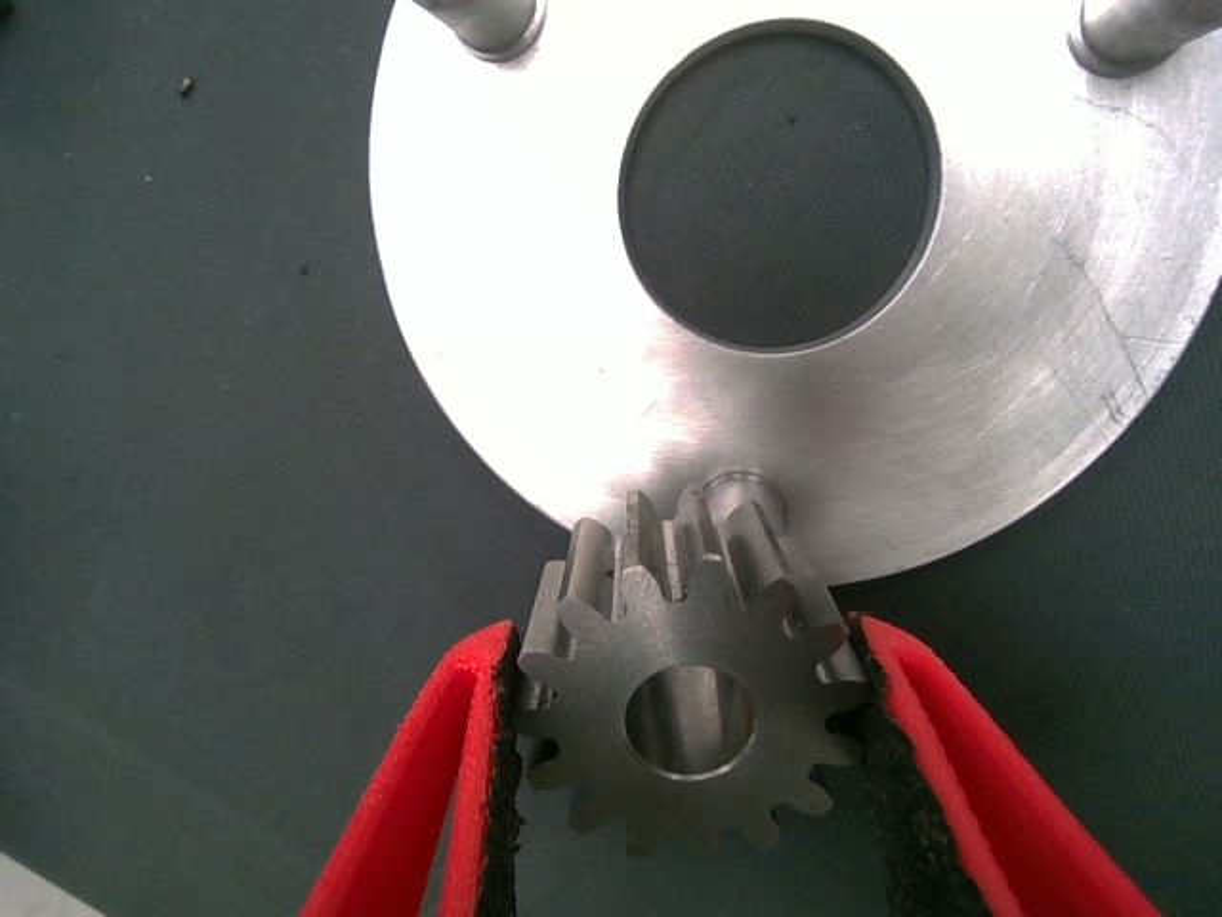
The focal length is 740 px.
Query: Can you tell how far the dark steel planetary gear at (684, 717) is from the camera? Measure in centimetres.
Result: 9.2 centimetres.
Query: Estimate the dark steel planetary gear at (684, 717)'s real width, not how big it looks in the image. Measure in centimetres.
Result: 3.8 centimetres.
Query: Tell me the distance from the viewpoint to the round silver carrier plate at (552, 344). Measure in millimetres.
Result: 132 millimetres.
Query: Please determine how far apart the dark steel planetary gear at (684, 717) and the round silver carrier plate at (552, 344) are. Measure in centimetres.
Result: 7.0 centimetres.
